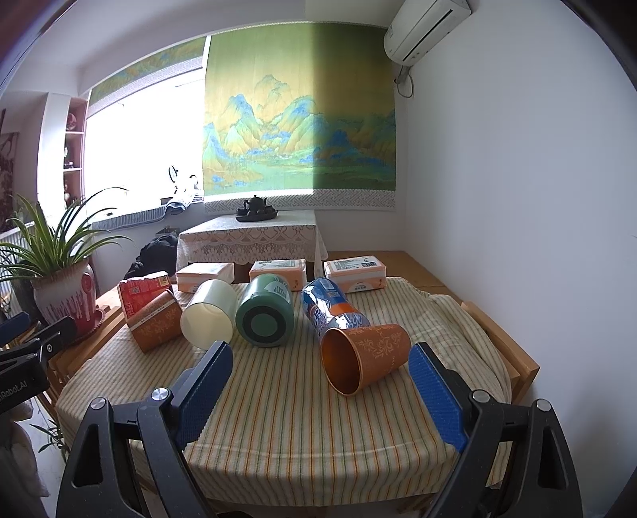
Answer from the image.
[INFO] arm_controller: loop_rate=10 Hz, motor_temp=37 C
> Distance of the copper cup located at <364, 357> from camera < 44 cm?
Yes.
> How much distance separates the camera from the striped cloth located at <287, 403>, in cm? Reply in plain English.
Relative to the camera, the striped cloth located at <287, 403> sits at a depth of 23.8 cm.
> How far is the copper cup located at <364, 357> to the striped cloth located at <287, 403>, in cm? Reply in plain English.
The distance of the copper cup located at <364, 357> from the striped cloth located at <287, 403> is about 9.9 cm.
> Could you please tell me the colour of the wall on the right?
White
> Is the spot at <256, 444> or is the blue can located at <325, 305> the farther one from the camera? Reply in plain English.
Depth comparison of the spot at <256, 444> and the blue can located at <325, 305>: the farther is the blue can located at <325, 305>.
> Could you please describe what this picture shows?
Two robot grippers reach toward a cloth-covered table holding cups, cans and small boxes, in a bright room with a landscape-painted blind and a potted plant.
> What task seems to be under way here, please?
Possibly picking up or sorting tabletop items
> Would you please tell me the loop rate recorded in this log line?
The loop rate recorded is 10 Hz.
